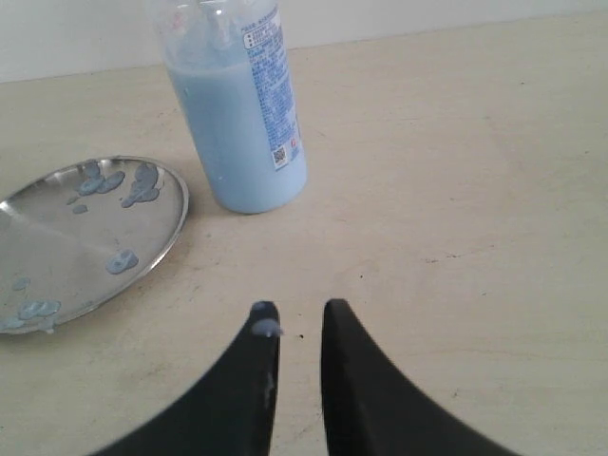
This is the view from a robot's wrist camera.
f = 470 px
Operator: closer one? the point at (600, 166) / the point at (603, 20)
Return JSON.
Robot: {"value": "point at (600, 166)"}
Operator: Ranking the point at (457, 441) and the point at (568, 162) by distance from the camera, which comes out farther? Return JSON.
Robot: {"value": "point at (568, 162)"}
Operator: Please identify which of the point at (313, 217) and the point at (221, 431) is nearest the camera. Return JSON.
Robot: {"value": "point at (221, 431)"}
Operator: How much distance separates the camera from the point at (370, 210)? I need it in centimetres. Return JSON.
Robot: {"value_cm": 36.8}
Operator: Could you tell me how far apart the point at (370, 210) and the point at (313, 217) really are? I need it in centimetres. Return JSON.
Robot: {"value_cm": 4.6}
